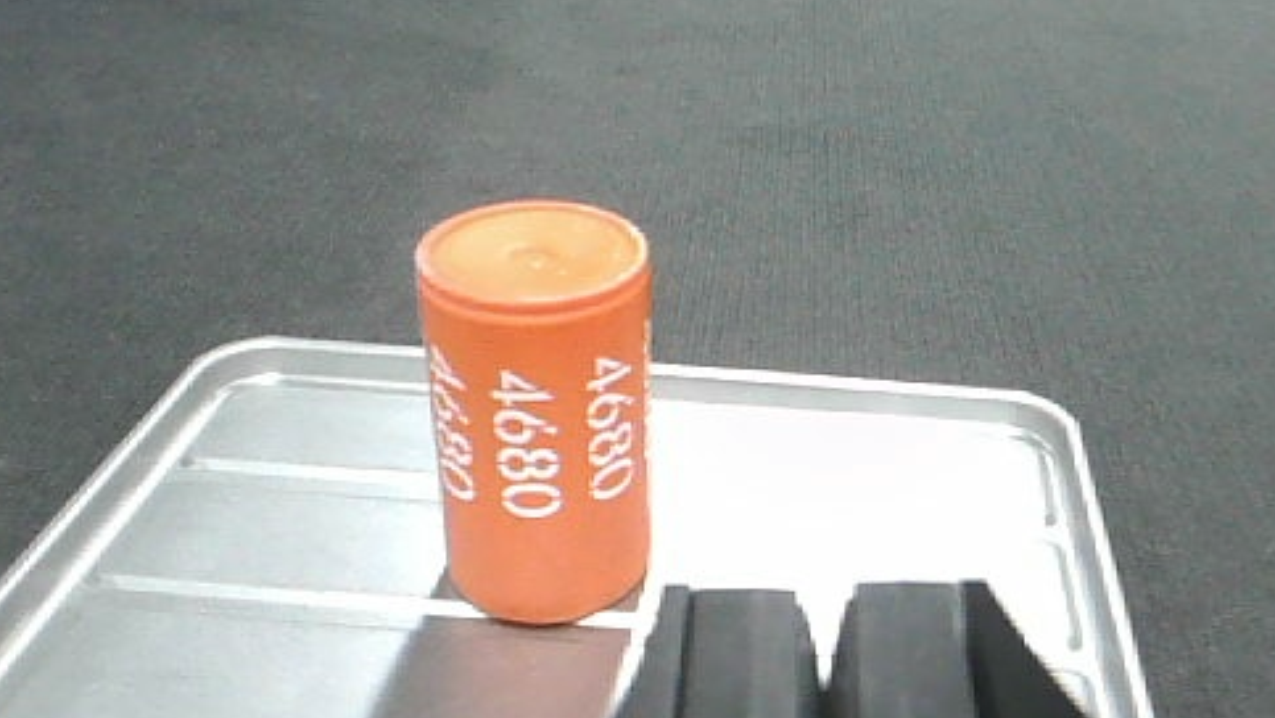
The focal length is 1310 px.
### Estimate how far the dark grey conveyor belt lies from the orange capacitor in the physical scene.
Somewhere around 37.2 centimeters.

### Do you know how wide the orange capacitor is?
Probably around 4.4 centimeters.

### What distance is the shallow silver tray from the camera at?
The depth is 34.0 centimeters.

### How long is the orange capacitor in reality?
About 8.9 centimeters, I think.

